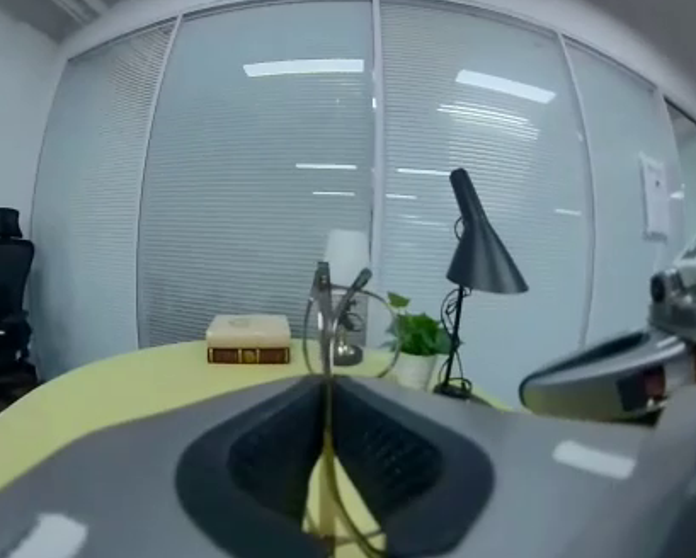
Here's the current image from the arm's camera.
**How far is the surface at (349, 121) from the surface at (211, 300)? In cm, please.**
~95.8 centimetres

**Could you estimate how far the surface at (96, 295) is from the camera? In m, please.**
Somewhere near 0.993 metres.

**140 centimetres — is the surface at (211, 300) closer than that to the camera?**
yes

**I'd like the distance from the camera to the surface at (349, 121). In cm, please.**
Somewhere near 94.3 centimetres.

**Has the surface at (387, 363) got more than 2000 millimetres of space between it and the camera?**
no

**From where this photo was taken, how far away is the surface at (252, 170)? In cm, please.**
Depth: 95.3 centimetres.

